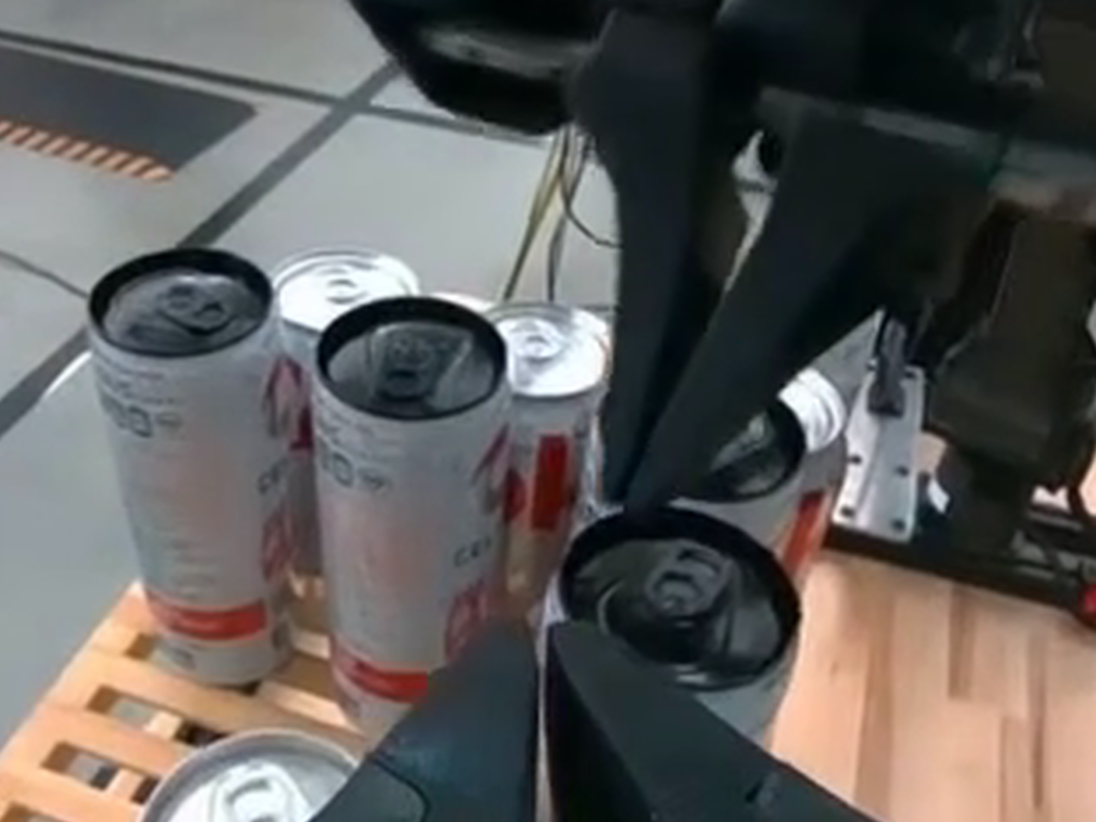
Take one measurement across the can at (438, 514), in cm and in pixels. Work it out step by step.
Real size ≈ 5.6 cm
Edges: (320, 514), (505, 514)
Apparent size = 505 - 320 = 185 px
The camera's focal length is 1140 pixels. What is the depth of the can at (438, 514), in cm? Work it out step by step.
Depth = focal length * real size / apparent size = 1140 * 5.6 / 185 = 34.5 cm
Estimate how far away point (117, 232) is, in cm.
256.5
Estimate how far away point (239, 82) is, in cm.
315.8
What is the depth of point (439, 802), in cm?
6.8
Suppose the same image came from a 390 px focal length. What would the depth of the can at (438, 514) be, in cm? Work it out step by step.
Depth = focal length * real size / apparent size = 390 * 5.6 / 185 = 11.8 cm
